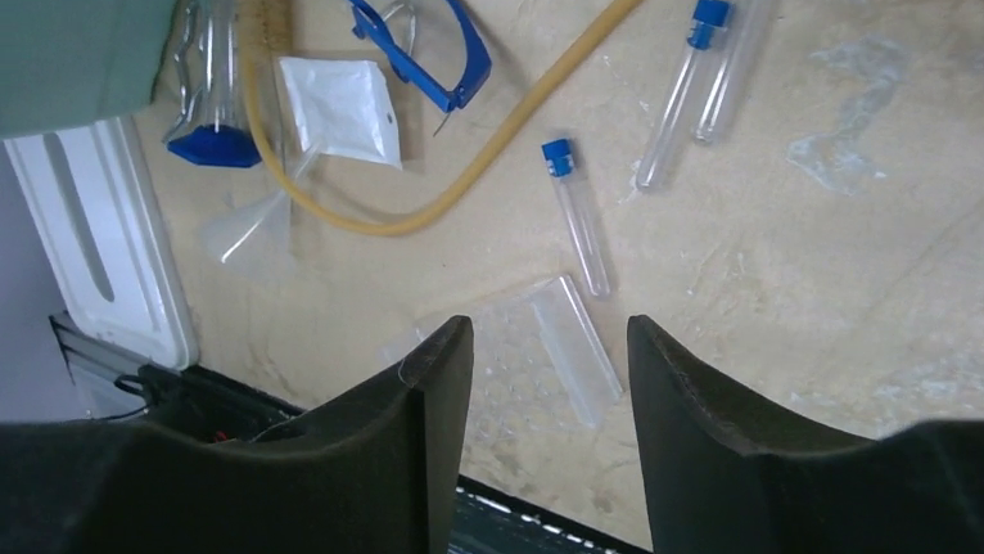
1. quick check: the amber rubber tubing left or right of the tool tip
left
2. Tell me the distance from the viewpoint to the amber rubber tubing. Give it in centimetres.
about 33.2 centimetres
